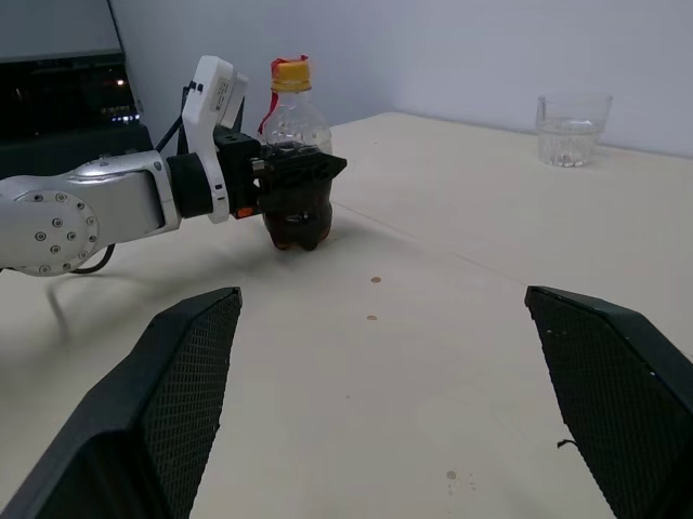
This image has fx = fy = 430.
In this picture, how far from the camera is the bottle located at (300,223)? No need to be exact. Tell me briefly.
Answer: Seen from the camera, the bottle located at (300,223) lies at a depth of 14 in.
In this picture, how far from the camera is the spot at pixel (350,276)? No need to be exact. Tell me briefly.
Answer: Seen from the camera, the spot at pixel (350,276) lies at a depth of 14 in.
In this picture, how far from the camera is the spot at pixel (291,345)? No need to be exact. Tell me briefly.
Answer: Seen from the camera, the spot at pixel (291,345) lies at a depth of 11 in.
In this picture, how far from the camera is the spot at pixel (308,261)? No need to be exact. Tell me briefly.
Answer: Seen from the camera, the spot at pixel (308,261) lies at a depth of 15 in.
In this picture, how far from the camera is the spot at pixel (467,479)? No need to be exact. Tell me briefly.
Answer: Seen from the camera, the spot at pixel (467,479) lies at a depth of 7 in.
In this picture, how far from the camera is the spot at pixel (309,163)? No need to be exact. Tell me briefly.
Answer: Seen from the camera, the spot at pixel (309,163) lies at a depth of 13 in.
